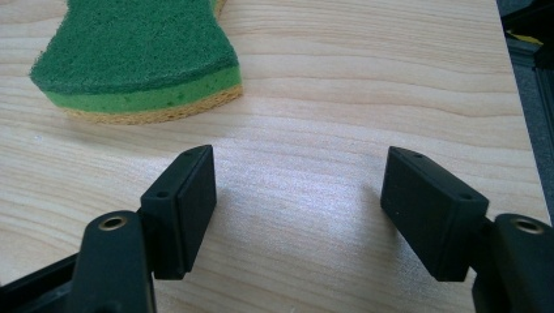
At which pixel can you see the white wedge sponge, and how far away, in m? I can't tell, because I don't see any white wedge sponge.
Is pixel (407, 60) or is pixel (386, 140) the farther one from the camera? Pixel (407, 60)
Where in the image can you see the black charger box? I can't see the black charger box here.
